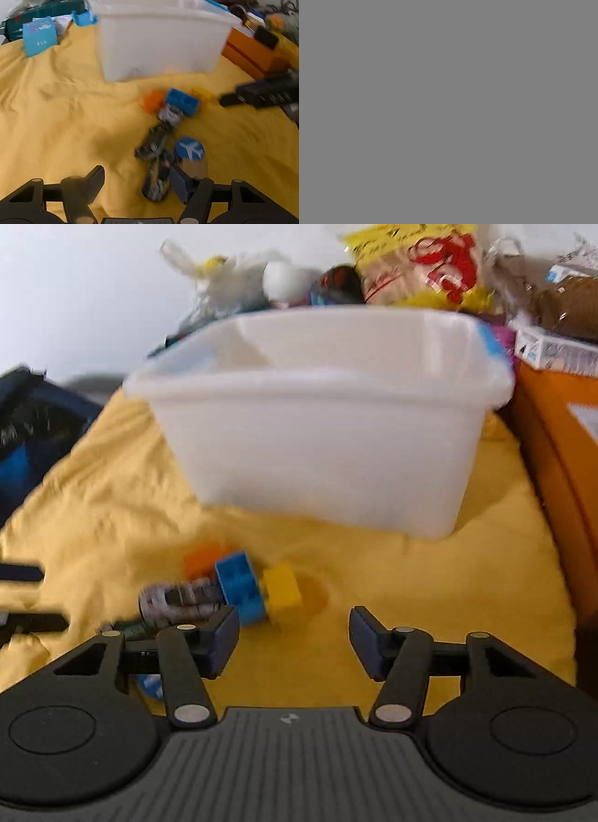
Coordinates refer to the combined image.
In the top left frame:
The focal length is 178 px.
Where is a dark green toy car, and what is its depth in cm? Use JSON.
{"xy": [152, 141], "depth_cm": 20.0}
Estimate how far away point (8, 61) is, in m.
0.291
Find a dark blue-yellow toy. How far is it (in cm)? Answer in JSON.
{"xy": [156, 181], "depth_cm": 17.5}
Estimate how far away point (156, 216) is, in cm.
16.2
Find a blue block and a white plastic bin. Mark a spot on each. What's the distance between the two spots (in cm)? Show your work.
Blue block: pixel (183, 101), depth ≈ 25.0 cm
White plastic bin: pixel (160, 36), depth ≈ 23.8 cm
Offset across the image ≈ 10.4 cm
Depth offset = 25.0 − 23.8 = 1.2 cm
Total distance = √(offset across the image² + depth offset²) = √(10.4² + 1.2²) = 10.5 cm
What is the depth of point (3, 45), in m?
0.320
